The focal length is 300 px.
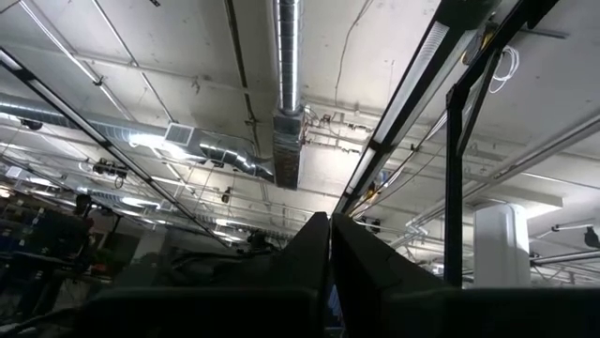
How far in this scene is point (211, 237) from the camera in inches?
218.69

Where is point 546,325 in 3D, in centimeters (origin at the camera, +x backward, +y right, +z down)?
(-3.6, 2.9, 1.9)

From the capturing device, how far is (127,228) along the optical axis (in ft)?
16.459

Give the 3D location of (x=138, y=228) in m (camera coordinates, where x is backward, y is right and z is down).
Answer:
(-5.084, -2.773, 0.959)

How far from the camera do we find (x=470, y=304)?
0.035 meters

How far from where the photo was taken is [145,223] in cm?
516.6

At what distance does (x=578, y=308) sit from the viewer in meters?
0.036

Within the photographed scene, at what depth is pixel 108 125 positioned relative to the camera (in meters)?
3.380

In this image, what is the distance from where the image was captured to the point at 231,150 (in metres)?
3.468

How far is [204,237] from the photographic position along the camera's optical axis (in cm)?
551.0

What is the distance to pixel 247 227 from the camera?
5.733 metres

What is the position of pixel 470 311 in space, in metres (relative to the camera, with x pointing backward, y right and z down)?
(-0.036, 0.020, 0.016)
